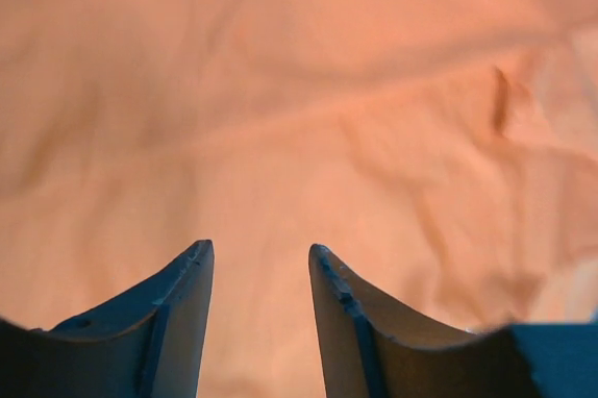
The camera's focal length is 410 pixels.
### Looking at the image, is the cloth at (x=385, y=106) situated on the gripper's left or right?
Right

### How much more forward travel do the fingers need to be level with the cloth?
~134mm

